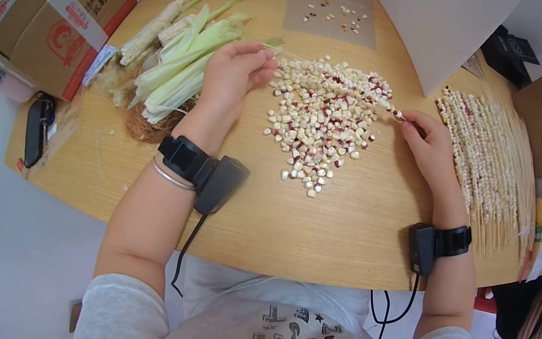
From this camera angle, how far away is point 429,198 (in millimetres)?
282

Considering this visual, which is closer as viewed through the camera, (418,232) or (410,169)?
(418,232)

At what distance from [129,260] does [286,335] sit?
196 millimetres

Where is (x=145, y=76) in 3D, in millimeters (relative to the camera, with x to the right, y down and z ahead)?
(-158, -120, 243)

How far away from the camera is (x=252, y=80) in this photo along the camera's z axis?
29.1 cm

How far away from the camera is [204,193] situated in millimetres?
246

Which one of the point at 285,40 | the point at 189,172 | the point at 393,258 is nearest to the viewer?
the point at 189,172

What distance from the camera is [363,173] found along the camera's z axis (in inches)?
11.32

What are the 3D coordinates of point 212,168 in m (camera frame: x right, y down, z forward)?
(-0.064, -0.002, 0.245)

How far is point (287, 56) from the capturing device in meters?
0.320

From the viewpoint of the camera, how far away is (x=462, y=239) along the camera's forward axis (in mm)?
207

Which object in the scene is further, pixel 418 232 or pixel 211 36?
pixel 211 36

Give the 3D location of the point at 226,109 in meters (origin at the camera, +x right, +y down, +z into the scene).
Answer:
(-0.049, -0.066, 0.241)

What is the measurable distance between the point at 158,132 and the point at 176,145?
0.087m

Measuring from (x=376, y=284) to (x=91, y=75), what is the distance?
0.596 meters

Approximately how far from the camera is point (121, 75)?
30.5 centimetres

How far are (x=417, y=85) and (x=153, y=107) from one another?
0.421 meters

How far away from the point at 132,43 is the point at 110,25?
124 mm

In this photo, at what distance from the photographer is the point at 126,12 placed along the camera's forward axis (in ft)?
1.129

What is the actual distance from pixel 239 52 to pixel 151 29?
19.9 centimetres

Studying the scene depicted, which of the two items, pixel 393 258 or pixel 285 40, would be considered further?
pixel 285 40

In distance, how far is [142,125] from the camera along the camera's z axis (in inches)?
10.76

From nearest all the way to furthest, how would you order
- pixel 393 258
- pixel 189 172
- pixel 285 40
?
1. pixel 189 172
2. pixel 393 258
3. pixel 285 40
